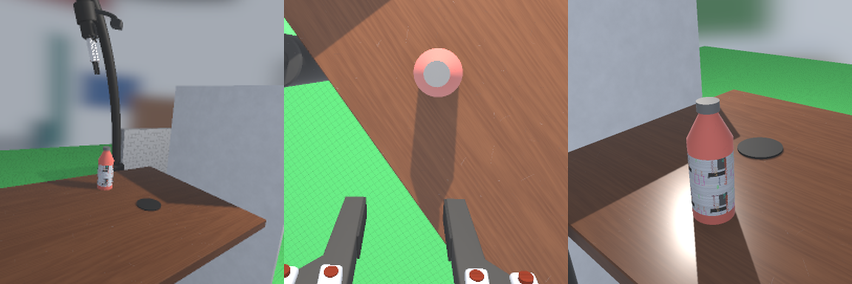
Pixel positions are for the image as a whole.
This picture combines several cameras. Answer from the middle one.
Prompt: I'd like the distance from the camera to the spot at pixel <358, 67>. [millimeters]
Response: 594 millimeters

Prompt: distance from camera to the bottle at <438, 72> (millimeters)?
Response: 423 millimeters

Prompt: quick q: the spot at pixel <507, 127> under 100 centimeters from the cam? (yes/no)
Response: Yes

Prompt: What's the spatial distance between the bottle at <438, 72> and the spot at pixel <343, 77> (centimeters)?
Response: 23.1 centimeters

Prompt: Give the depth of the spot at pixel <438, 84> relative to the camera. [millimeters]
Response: 426 millimeters

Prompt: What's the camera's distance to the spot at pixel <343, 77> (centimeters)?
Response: 59.9 centimeters

